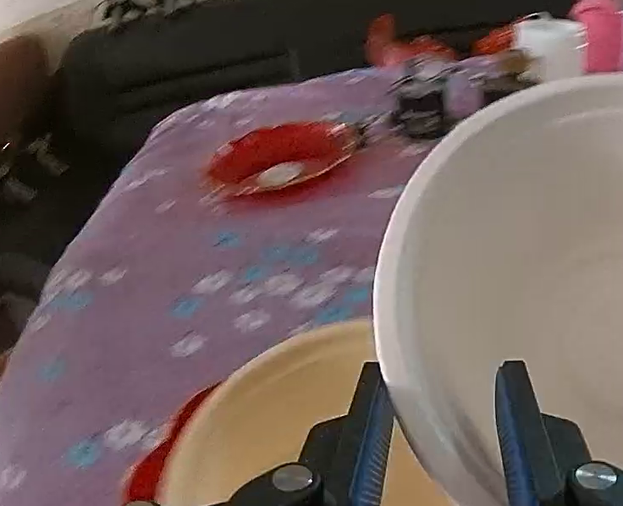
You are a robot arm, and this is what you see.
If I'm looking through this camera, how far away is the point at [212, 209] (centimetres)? 50.6 centimetres
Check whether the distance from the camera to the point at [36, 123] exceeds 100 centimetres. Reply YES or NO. YES
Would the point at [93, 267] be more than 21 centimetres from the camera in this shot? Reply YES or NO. YES
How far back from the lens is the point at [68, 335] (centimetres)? 37.5 centimetres
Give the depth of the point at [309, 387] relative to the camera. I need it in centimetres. 19.8 centimetres
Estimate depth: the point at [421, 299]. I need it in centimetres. 12.8 centimetres
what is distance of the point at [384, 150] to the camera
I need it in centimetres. 54.7 centimetres
